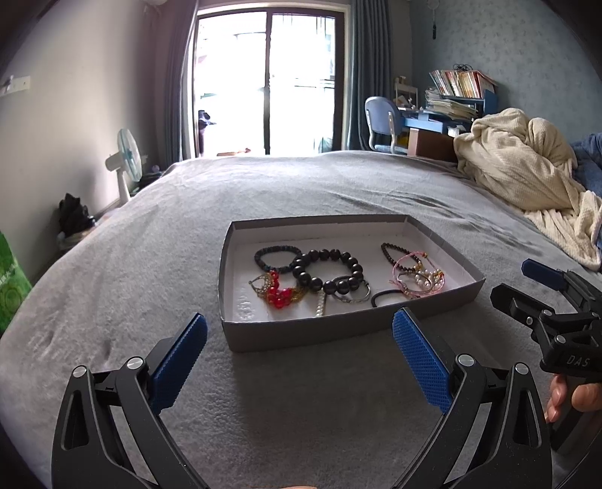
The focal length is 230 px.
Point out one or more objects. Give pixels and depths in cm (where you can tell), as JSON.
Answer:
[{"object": "shallow grey cardboard tray", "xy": [339, 335], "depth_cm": 18.5}, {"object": "plain black elastic band", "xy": [388, 297]}, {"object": "chunky glossy black bead bracelet", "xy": [331, 269]}, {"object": "thin dark braided bracelet", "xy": [277, 258]}, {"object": "grey fleece bed cover", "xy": [132, 263], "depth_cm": 26.5}]

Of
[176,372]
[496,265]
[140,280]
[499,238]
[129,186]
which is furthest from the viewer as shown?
[129,186]

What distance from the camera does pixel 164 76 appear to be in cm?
156.2

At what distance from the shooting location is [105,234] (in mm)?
326

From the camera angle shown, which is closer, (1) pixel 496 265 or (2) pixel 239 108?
(1) pixel 496 265

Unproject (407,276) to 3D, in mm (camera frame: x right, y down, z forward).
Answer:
(138, 36, 277)

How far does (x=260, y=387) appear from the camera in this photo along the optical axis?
14.7cm

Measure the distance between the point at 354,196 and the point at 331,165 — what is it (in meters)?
0.363

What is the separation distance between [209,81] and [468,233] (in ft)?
9.900

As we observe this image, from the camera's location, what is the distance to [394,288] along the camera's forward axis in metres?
0.256

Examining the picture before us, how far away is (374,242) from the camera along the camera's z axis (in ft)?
1.146

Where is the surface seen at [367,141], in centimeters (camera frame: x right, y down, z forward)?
(67.6, -108.6, 211.6)

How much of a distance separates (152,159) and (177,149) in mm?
305

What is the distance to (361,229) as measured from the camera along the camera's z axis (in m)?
0.363

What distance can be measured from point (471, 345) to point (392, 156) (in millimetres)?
1041

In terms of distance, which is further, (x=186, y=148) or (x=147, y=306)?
(x=186, y=148)

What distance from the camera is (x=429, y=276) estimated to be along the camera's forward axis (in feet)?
0.879

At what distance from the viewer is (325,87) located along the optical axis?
84.86 inches
